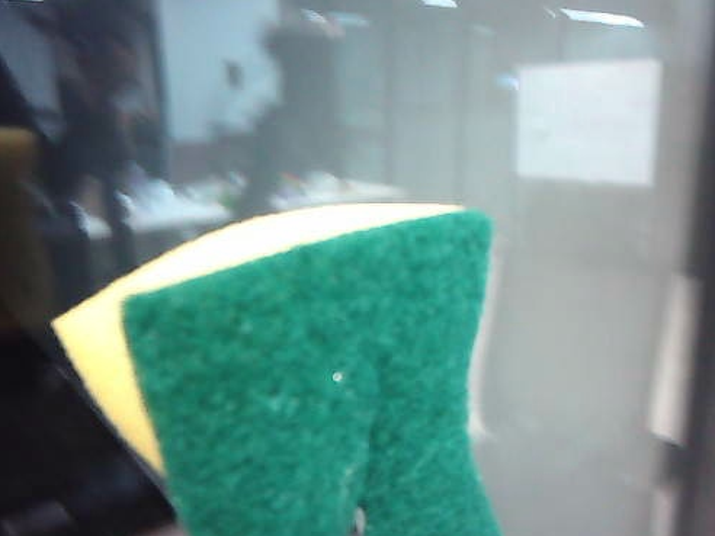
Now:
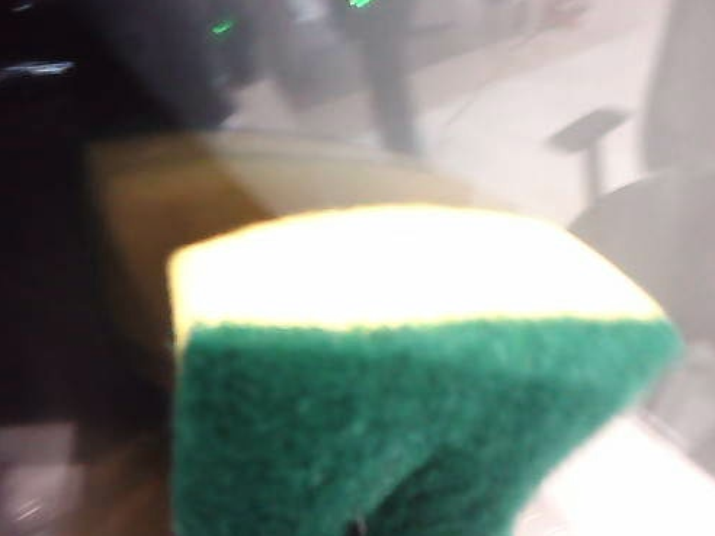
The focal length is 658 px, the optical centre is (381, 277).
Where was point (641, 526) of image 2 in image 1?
out of view
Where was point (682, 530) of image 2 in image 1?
out of view
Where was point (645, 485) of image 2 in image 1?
out of view
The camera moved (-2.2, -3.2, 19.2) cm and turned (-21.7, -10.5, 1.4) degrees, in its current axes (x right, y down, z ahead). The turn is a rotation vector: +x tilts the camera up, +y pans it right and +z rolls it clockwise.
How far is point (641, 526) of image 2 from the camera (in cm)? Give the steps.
Same point in image 1: out of view, so can't triangulate
Depth ~ 62.7 cm
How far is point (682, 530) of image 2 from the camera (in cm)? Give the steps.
Same point in image 1: out of view, so can't triangulate
Depth ~ 61.8 cm
